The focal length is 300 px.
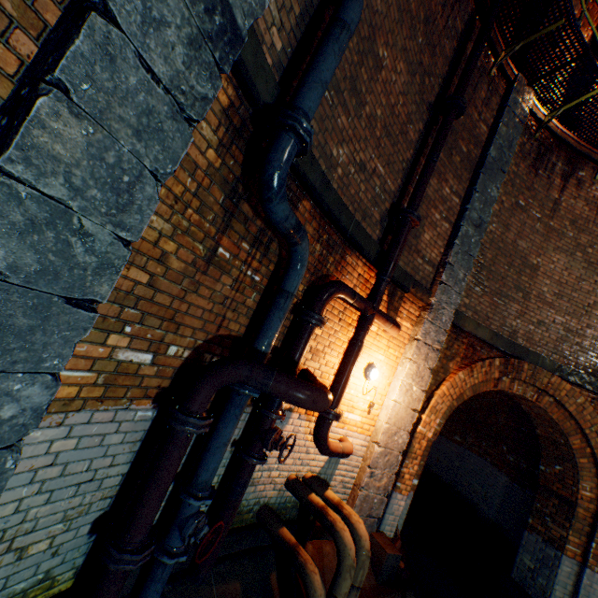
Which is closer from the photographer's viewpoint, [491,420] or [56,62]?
[56,62]

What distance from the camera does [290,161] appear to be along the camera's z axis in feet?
7.37

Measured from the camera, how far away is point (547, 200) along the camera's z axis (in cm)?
667

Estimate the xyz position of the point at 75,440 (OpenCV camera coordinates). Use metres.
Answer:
(-1.49, 0.94, 1.99)

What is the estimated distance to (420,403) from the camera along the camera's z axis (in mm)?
5379

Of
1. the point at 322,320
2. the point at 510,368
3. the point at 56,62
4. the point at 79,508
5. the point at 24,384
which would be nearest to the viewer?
the point at 56,62

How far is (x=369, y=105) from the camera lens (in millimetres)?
3803

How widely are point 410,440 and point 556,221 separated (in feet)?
19.1

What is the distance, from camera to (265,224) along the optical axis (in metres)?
2.94

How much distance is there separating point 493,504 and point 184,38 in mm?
11500

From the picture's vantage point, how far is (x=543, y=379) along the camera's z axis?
616 centimetres

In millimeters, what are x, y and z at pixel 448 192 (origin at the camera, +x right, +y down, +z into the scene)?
(2798, -1996, 5578)

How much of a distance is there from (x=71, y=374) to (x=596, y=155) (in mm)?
10339

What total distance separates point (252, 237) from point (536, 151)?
734 cm

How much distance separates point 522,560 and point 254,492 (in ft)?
22.0

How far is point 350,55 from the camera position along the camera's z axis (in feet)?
10.7

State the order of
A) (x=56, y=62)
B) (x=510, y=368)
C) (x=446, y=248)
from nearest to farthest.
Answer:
(x=56, y=62) → (x=446, y=248) → (x=510, y=368)

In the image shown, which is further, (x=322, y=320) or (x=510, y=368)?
(x=510, y=368)

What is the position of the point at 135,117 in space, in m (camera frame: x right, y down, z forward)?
(-0.80, -0.89, 1.46)

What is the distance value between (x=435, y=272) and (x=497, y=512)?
7377 millimetres

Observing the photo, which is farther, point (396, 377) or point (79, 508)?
point (396, 377)

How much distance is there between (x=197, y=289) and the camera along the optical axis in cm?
248

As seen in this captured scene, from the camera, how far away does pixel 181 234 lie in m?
2.20
